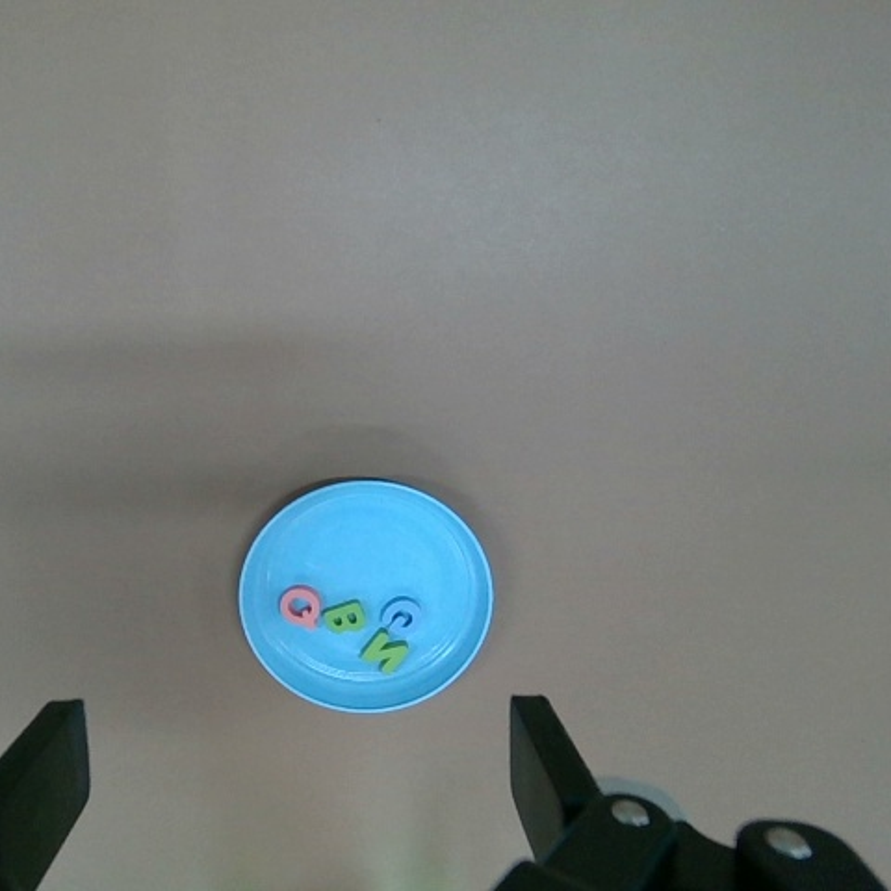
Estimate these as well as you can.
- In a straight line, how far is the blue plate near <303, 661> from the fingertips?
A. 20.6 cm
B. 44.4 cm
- B.
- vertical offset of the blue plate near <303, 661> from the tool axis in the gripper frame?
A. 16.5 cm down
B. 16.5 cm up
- A.
